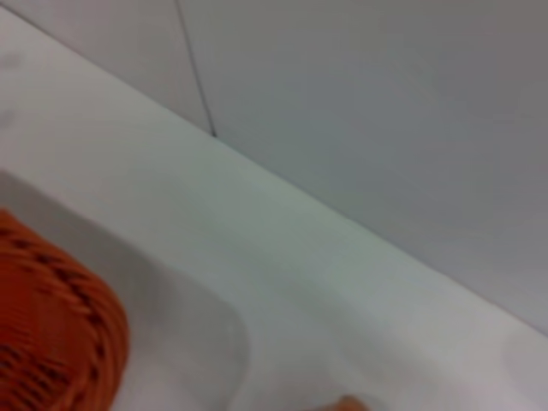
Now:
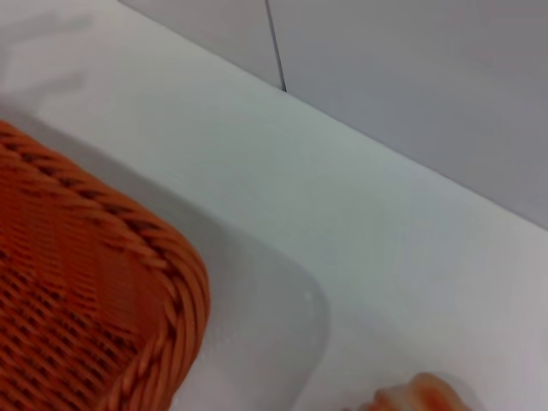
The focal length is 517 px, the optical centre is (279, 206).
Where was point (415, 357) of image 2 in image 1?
[324, 380]
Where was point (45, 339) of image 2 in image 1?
out of view
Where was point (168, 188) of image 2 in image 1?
[103, 224]
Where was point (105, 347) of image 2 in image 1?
[39, 378]
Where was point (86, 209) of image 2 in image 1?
[18, 258]
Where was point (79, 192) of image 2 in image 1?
[12, 241]
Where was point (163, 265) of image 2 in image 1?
[88, 311]
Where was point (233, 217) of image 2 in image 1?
[164, 252]
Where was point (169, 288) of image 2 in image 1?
[92, 333]
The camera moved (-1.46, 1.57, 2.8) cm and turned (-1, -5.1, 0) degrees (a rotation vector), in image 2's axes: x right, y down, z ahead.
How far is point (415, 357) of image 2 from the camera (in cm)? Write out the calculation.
Same point in image 1: (324, 380)
Lens distortion: small
With the camera's turn undone = (324, 380) rotated by (1, 5.1, 0) degrees = (370, 372)
Parallax in x = 370 − 415 = -45 px
Pixels from centre = 370 − 279 = 91 px
Depth = (focal length × move right − pixels from centre × move ahead) ÷ parallax = (517 × (-1.46) − 91 × 2.8) ÷ (-45) = (-754.82 − 254.8) ÷ (-45) = -1009.62 ÷ (-45) = 22.4 cm
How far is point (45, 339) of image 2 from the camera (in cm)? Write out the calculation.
Same point in image 1: out of view, so can't triangulate
Depth by eye ≈ 24.8 cm
